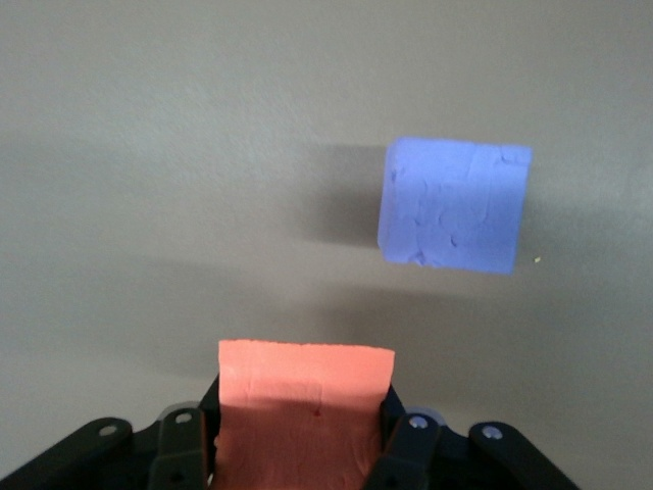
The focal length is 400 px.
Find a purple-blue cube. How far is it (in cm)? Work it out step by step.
Pixel: (452, 201)
Endpoints: (446, 267), (460, 141)
Size in the image = √((460 - 446)² + (267 - 141)²) = 127 px
True size ≈ 5.8 cm
Depth = focal length × true size / size in the image = 400 × 5.8 / 127 = 18.3 cm
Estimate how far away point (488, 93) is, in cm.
22.8
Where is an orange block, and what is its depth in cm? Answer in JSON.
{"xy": [300, 403], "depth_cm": 12.9}
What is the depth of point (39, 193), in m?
0.257
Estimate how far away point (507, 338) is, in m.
0.252
